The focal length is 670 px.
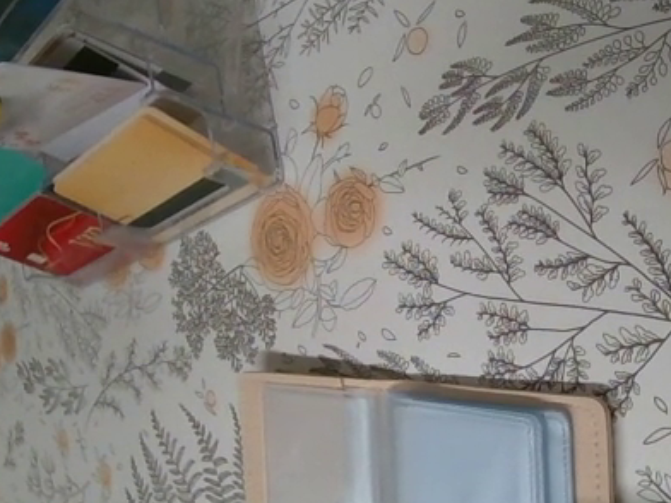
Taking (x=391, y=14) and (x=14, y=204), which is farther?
(x=14, y=204)

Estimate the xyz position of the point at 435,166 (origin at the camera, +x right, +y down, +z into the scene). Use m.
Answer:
(0.034, -0.028, 0.221)

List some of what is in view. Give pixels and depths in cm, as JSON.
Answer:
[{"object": "small thin plastic credit cards", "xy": [139, 165], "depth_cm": 27.3}]

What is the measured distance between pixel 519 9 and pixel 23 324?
414 mm

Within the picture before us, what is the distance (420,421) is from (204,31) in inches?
7.23

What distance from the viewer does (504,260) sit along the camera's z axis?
0.662 feet

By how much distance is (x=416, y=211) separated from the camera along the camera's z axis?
0.227m

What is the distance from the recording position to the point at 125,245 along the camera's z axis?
35.5 cm

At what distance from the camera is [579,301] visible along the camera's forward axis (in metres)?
0.183

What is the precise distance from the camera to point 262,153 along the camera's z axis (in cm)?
28.1

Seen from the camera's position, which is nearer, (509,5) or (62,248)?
(509,5)

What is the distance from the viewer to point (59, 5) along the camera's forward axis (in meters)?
0.241

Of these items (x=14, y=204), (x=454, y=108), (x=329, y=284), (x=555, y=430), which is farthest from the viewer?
(x=14, y=204)

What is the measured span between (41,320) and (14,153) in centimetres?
18.1

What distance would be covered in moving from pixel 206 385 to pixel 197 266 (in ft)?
0.186

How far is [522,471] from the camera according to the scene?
0.185 metres

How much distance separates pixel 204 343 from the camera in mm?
322

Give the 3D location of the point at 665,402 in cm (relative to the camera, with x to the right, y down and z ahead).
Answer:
(8.6, 4.0, 16.5)
